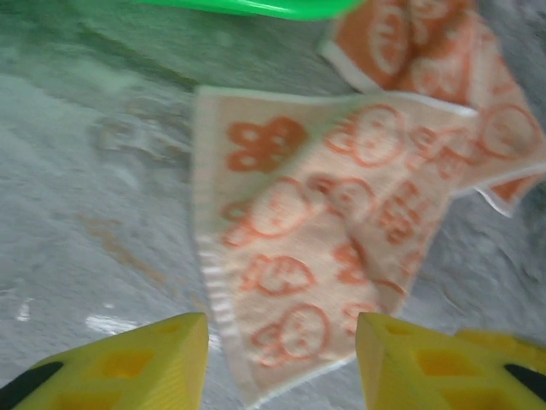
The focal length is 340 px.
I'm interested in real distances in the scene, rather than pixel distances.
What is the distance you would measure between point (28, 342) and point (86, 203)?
0.10m

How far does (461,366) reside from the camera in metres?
0.07

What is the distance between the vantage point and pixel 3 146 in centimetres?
20.0

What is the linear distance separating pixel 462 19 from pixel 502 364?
0.896 feet

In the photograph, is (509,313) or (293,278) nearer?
(293,278)

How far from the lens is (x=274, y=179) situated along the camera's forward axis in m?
0.24

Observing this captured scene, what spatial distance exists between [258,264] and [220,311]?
0.05m

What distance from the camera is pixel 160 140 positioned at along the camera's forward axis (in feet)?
0.74

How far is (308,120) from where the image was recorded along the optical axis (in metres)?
0.26

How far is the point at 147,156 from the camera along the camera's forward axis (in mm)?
226

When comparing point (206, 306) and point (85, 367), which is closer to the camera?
point (85, 367)

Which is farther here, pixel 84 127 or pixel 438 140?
pixel 438 140

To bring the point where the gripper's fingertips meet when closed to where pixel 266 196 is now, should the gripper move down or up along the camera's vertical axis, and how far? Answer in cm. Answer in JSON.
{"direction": "up", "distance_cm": 4.2}

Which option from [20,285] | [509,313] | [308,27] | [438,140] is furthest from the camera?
[509,313]

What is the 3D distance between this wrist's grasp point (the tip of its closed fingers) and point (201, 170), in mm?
166

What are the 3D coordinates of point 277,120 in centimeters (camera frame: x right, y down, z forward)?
(0.0, -6.4, 25.0)

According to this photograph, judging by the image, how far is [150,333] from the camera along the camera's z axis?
0.08 m

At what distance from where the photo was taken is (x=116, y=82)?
0.704 feet

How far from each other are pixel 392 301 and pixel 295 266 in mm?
95

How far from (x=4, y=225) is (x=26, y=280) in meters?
0.04

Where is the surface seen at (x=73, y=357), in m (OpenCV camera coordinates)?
(-0.041, 0.030, 0.066)

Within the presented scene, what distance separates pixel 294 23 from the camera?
0.24 m

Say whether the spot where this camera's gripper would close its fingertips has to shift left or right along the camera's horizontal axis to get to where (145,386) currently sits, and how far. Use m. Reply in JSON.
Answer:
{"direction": "left", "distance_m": 0.024}

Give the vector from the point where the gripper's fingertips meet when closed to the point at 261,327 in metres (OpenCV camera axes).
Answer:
(-0.014, 0.062, 0.173)

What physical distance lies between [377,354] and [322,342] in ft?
0.74

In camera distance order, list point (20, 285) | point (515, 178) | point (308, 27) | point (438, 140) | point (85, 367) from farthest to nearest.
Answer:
point (515, 178) → point (438, 140) → point (308, 27) → point (20, 285) → point (85, 367)

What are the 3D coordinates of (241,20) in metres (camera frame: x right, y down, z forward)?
(-0.025, -0.130, 0.234)
